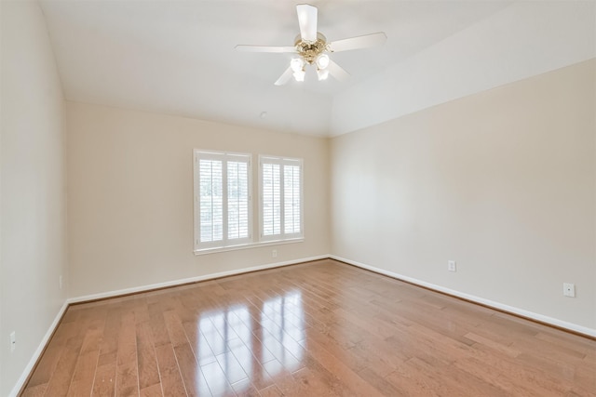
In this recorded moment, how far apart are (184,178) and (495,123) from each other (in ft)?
13.5

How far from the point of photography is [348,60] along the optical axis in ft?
10.4

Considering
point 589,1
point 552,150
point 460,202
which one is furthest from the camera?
point 460,202

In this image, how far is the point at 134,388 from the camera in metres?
1.79

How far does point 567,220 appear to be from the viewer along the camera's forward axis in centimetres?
250

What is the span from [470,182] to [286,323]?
9.01ft

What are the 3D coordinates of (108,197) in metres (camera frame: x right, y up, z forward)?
(-2.48, 0.01, 3.40)

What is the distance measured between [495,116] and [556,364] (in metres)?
2.43

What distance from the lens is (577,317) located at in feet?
7.98

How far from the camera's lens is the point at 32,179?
2080 mm

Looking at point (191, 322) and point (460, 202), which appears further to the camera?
point (460, 202)

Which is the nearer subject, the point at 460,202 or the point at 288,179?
the point at 460,202

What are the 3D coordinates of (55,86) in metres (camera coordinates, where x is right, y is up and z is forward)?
(-2.58, 1.20, 2.76)

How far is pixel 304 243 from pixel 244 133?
7.74ft

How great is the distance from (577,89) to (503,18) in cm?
98

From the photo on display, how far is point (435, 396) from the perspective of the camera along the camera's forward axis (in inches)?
65.7

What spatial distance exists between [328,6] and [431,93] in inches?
74.6

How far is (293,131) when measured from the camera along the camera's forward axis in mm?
4926

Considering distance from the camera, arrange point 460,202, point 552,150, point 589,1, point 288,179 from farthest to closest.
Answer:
point 288,179
point 460,202
point 552,150
point 589,1

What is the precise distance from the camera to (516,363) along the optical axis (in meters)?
2.01

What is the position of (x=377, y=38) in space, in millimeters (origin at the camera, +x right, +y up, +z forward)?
(617, 1242, 2018)

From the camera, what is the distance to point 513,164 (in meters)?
2.85

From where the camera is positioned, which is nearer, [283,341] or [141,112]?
[283,341]
